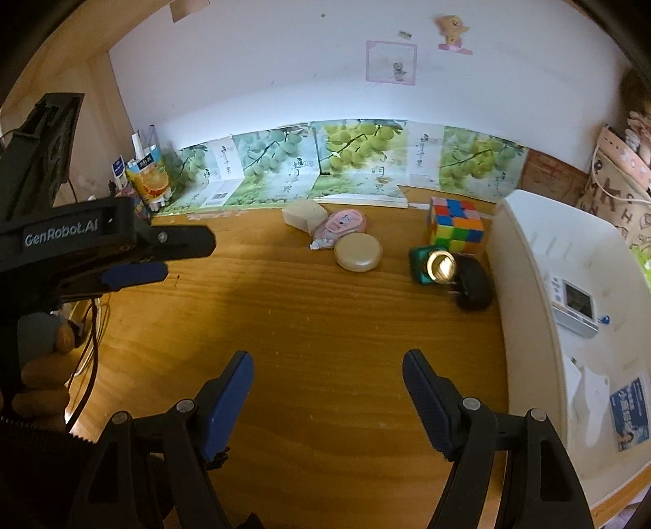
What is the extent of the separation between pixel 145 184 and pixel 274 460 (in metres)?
0.533

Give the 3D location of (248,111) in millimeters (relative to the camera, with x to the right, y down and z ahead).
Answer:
(-140, -305, 340)

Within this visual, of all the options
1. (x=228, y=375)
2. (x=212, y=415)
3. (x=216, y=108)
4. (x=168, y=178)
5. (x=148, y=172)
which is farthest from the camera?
(x=168, y=178)

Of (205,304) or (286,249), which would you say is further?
(286,249)

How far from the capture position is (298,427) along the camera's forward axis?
0.606ft

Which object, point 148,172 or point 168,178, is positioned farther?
point 168,178

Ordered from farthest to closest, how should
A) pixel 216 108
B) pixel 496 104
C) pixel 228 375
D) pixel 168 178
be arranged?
pixel 168 178
pixel 216 108
pixel 496 104
pixel 228 375

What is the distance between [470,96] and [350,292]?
34.9cm

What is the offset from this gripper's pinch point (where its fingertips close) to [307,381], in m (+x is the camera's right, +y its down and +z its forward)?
(-0.020, 0.046, 0.080)

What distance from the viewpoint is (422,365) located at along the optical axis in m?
0.097

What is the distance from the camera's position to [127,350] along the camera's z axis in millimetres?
241

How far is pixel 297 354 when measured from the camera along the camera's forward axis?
0.743 ft

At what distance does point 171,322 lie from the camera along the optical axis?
0.857 ft

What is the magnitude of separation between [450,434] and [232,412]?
0.078m

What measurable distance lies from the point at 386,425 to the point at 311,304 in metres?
0.139

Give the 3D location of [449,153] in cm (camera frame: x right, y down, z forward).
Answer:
(19.8, -22.3, 33.9)

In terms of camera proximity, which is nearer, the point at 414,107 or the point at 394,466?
the point at 394,466

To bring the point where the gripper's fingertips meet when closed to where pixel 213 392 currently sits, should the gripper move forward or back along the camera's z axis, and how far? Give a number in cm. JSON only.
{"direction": "back", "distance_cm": 5.1}

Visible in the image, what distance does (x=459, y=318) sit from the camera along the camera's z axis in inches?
8.99

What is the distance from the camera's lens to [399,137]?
1.119ft

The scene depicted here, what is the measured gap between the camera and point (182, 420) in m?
0.062

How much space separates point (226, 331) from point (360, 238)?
0.182 metres

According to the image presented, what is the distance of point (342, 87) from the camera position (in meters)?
0.292

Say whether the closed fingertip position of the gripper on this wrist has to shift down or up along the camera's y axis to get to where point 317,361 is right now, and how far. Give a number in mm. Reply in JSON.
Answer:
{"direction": "down", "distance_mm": 30}

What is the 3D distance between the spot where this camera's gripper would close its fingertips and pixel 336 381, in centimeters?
9.0

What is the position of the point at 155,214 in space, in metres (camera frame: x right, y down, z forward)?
(-0.381, -0.160, 0.438)

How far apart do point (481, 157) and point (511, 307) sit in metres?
0.285
